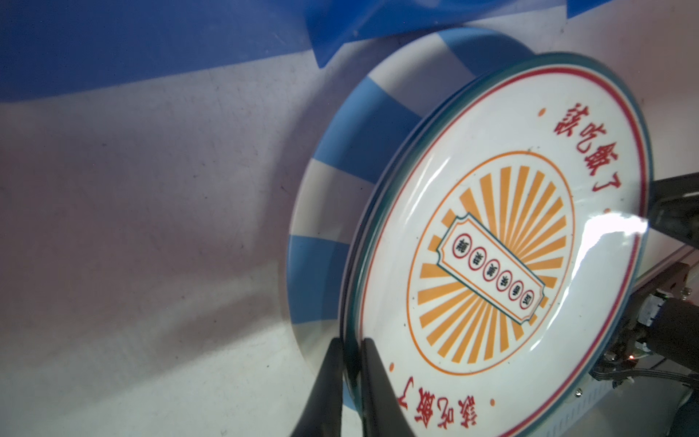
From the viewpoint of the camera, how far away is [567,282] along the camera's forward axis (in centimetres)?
16.1

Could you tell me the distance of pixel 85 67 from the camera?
0.240 feet

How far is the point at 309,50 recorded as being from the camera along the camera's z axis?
95 millimetres

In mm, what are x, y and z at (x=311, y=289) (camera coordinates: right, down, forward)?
(-17, 29, 103)

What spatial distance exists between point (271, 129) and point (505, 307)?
15.7cm

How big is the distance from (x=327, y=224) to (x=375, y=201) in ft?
0.078

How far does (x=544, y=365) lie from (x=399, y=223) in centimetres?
15.3

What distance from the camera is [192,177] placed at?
0.091 meters

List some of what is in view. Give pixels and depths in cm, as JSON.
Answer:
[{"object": "blue-and-white striped plate", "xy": [321, 211], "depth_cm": 9.7}]

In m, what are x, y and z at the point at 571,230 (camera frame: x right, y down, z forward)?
(0.136, 0.009, 0.151)

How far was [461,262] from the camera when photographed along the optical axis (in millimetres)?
125

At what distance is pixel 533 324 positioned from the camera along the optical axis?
0.159 meters

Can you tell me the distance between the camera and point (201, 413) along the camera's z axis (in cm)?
11.3

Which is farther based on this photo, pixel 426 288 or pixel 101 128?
pixel 426 288

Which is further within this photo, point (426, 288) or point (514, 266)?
point (514, 266)

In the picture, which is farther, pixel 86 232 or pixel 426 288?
pixel 426 288

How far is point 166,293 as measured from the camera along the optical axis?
97 mm

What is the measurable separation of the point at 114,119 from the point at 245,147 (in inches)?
1.55
